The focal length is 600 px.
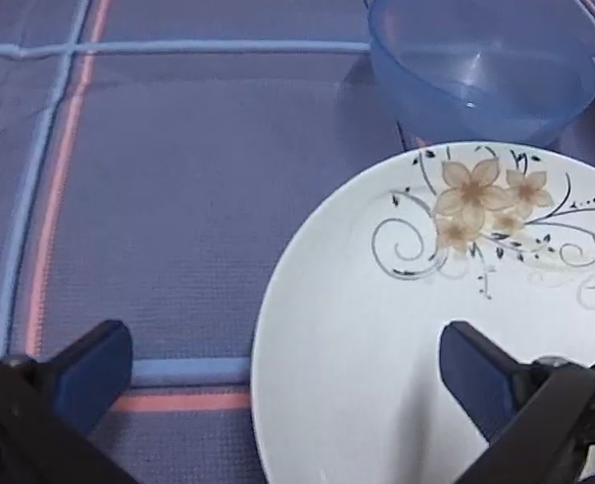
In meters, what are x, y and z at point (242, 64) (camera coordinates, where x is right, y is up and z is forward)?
(-0.025, 0.080, 0.263)

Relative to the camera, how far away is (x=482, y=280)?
0.205 meters

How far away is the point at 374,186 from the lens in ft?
0.645

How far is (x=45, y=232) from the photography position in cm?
20.1

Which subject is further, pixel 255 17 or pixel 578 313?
pixel 255 17

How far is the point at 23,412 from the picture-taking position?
8.2cm

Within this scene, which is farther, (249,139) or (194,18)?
(194,18)

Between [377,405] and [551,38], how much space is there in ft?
0.596

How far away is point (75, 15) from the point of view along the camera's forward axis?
10.71 inches

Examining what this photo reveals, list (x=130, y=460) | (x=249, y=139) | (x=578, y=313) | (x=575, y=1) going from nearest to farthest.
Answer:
(x=130, y=460) < (x=578, y=313) < (x=249, y=139) < (x=575, y=1)

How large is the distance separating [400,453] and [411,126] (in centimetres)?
12.9

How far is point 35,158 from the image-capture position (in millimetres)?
219

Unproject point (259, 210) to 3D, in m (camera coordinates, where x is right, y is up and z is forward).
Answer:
(-0.014, 0.012, 0.218)

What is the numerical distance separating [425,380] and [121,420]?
9.5cm

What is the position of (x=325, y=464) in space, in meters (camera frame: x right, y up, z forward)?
(0.007, -0.060, 0.154)

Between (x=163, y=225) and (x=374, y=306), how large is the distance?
7.9 centimetres

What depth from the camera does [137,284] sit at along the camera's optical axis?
0.639 feet

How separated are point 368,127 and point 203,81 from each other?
0.075 metres

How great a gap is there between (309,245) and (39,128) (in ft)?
0.423

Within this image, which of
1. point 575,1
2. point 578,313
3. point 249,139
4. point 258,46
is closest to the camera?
point 578,313

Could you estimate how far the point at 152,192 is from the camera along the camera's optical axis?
8.53 inches

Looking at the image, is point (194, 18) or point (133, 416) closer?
point (133, 416)

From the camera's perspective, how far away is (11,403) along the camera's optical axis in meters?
0.084
